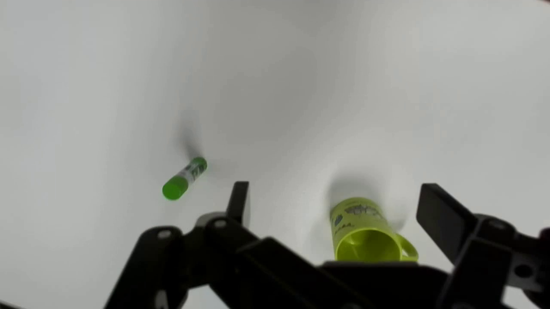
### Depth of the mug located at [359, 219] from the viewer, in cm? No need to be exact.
It's about 42 centimetres away.

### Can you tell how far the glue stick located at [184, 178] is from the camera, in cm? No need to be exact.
Maybe 41 centimetres.

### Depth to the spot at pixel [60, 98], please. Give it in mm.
About 477 millimetres.

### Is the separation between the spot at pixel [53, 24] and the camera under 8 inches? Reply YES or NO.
NO

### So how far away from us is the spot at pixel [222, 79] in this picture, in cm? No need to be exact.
I'd say 45 centimetres.

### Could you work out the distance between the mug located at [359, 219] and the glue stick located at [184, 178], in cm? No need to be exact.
It's about 24 centimetres.

